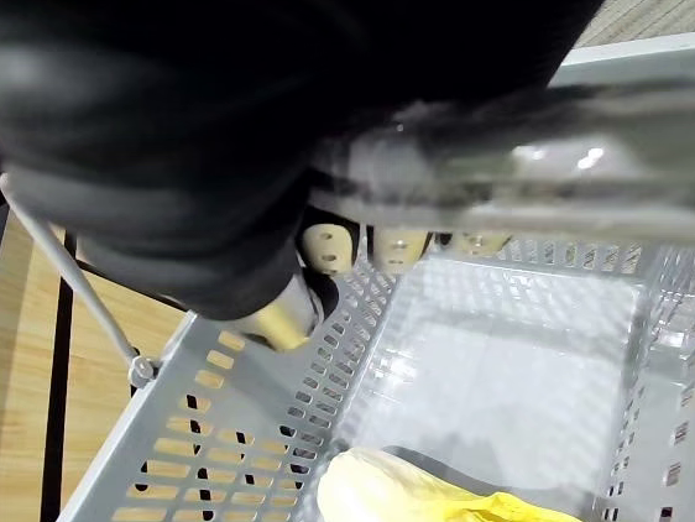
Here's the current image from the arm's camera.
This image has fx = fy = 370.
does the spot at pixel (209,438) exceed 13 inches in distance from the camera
no
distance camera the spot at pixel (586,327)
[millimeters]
about 302 millimeters
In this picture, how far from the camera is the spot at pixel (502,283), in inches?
about 13.6 inches
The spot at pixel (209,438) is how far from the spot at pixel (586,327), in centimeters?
about 29.1 centimeters
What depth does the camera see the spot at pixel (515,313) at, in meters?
about 0.330 meters
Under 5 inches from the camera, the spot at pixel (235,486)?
no
